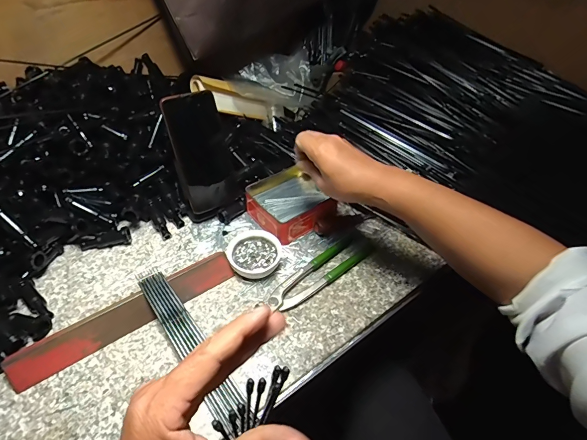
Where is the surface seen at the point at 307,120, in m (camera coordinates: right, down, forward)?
(0.026, -0.178, 0.635)

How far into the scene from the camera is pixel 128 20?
626mm

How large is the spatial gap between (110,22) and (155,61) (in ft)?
0.313

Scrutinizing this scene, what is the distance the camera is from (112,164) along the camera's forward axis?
21.02 inches

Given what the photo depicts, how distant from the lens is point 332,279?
483 millimetres

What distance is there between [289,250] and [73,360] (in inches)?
11.63

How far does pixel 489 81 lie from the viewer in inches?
22.71

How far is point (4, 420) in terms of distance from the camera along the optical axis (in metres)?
0.349

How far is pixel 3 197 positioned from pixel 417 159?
1.964ft

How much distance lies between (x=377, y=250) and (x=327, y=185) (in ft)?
0.511

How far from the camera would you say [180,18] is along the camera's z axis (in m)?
0.577

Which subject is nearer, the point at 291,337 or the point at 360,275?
the point at 291,337

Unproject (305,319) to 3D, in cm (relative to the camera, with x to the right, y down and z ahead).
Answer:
(1.5, 12.5, 44.2)

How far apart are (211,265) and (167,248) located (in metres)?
0.085

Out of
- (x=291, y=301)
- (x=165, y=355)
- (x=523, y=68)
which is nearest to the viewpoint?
(x=165, y=355)

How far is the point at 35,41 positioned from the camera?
549mm

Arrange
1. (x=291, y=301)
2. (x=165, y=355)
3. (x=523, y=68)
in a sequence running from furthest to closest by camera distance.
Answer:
1. (x=523, y=68)
2. (x=291, y=301)
3. (x=165, y=355)

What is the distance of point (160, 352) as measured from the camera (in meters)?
0.405

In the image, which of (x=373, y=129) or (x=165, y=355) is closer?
(x=165, y=355)

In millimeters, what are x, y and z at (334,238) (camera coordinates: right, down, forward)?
(63, 28, 538)

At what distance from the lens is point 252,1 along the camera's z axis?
627 millimetres

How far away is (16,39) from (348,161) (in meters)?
0.543

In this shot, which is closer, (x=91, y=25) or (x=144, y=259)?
(x=144, y=259)
